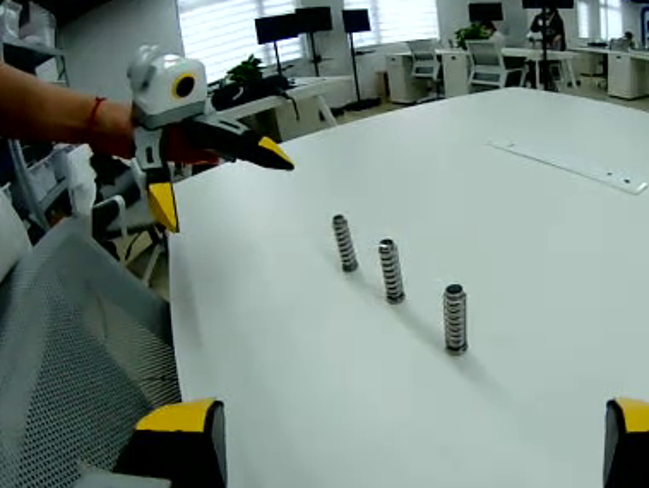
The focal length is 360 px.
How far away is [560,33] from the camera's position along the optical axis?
9.874ft

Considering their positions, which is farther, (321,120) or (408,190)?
(321,120)

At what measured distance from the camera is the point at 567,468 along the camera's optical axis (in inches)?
5.63

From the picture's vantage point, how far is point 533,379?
20.4cm

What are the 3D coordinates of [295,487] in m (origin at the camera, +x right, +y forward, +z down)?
(-0.028, 0.189, 0.150)

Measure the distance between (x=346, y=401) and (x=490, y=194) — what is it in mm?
341

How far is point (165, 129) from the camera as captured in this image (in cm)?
32.4

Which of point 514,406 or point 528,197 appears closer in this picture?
point 514,406

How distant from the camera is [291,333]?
0.313m

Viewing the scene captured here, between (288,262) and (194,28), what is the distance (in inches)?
182.85

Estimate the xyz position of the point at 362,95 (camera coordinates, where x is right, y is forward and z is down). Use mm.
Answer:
(466, 4890, -2141)

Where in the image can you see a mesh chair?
[35,398]

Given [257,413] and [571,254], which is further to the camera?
[571,254]

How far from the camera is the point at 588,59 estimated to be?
4.446 meters

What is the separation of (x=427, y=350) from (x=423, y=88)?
4860 millimetres

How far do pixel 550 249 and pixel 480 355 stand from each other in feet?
0.525

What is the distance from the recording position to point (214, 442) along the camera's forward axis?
3.69 inches

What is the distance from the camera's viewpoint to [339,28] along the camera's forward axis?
4392 mm
